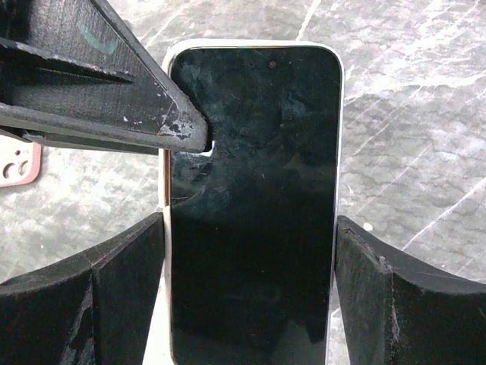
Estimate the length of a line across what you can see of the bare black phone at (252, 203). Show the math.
True size ≈ 6.8 cm
Endpoints: (165, 200), (336, 206)
Size in the image = √((336 − 165)² + (206 − 200)²) = 171 px
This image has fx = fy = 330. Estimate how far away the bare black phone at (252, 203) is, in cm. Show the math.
Distance from the camera = focal length × true size / size in the image = 330 × 6.8 / 171 = 13.1 cm
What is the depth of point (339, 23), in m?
0.277
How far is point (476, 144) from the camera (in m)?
0.235
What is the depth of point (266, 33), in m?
0.290
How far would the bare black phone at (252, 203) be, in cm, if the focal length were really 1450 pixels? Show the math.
Distance from the camera = focal length × true size / size in the image = 1450 × 6.8 / 171 = 57.7 cm
